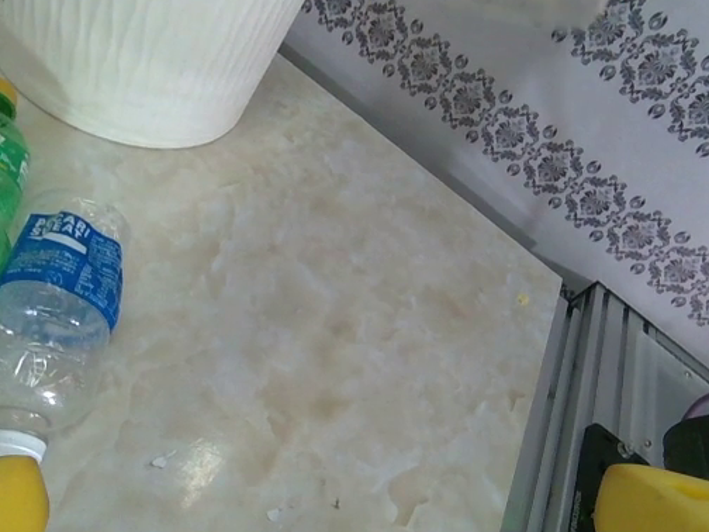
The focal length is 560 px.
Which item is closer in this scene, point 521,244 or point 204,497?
point 204,497

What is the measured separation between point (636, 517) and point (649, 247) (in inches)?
23.80

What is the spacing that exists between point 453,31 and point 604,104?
0.167 m

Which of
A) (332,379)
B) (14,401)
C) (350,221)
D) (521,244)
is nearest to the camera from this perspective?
(14,401)

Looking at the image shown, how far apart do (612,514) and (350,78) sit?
62.3 centimetres

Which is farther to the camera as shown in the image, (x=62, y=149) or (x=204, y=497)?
(x=62, y=149)

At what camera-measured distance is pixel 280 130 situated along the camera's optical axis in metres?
0.542

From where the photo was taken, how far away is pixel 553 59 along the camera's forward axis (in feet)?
1.847

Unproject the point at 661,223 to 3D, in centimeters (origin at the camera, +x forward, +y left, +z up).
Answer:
(60.2, -32.2, 4.5)

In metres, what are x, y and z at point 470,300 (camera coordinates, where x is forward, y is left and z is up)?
(0.528, -0.108, -0.033)

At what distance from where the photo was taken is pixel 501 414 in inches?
18.03

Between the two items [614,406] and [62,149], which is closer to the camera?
[62,149]

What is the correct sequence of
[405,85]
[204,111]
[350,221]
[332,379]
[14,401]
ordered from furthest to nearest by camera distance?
[405,85] → [350,221] → [204,111] → [332,379] → [14,401]

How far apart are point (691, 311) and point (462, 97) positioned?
1.150 ft

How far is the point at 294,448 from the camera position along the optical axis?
0.348 metres

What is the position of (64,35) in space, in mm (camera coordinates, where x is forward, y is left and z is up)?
(358, 193, 153)

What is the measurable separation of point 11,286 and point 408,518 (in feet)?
0.902

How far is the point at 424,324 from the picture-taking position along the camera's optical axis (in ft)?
1.563

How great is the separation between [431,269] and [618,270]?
0.260 meters

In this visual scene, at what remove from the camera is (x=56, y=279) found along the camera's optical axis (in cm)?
26.9

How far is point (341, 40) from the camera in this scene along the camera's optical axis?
63.7 centimetres

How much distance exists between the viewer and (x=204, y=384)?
0.343 meters

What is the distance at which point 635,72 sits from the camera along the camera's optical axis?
54.0 centimetres
